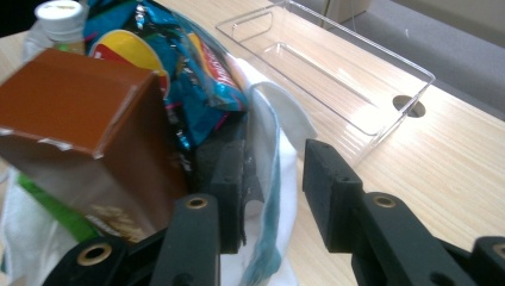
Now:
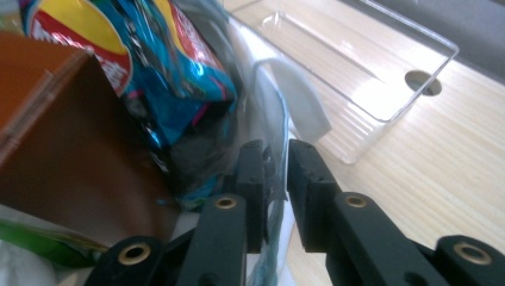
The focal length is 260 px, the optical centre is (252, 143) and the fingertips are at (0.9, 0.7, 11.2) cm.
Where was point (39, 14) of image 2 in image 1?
[100, 48]
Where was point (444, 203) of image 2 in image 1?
[429, 210]
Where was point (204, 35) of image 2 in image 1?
[223, 63]
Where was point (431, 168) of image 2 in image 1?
[417, 180]
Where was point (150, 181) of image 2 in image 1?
[170, 181]
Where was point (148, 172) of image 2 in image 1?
[173, 171]
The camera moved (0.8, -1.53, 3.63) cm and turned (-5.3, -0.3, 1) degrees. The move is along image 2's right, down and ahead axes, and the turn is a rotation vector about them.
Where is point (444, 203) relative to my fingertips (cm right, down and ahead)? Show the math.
Match in image 1: (429, 210)
Lens distortion: small
With the camera's turn undone = (429, 210) rotated by (5.3, 0.3, -1) degrees = (429, 182)
Shift in y = 182 - 203 = -21 px
Pixels from centre = 182 - 143 = 39 px
Depth = (focal length * move down - pixels from centre * move ahead) / shift = (260 * (-1.53) - 39 * 3.63) / (-21) = (-397.8 - 141.57) / (-21) = -539.37 / (-21) = 25.7 cm
Right of the camera: about 19.3 cm
Down from the camera: about 6.0 cm
Offset = (right, down, depth) - fingertips = (19.3, 6.0, 25.7) - (0.9, 0.7, 11.2) = (18.4, 5.3, 14.5) cm
If I closed now, would that point be between the fingertips? no
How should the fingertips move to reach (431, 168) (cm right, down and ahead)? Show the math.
Match in image 1: (417, 180)
Lens distortion: small
With the camera's turn undone = (417, 180) rotated by (5.3, 0.3, -1) degrees = (418, 153)
Shift in y = 153 - 168 = -15 px
Pixels from centre = 153 - 143 = 10 px
Depth = (focal length * move down - pixels from centre * move ahead) / shift = (260 * (-1.53) - 10 * 3.63) / (-15) = (-397.8 - 36.3) / (-15) = -434.1 / (-15) = 28.9 cm
Right of the camera: about 20.2 cm
Down from the camera: about 2.8 cm
Offset = (right, down, depth) - fingertips = (20.2, 2.8, 28.9) - (0.9, 0.7, 11.2) = (19.3, 2.1, 17.7) cm
If I closed now, would that point be between the fingertips? no
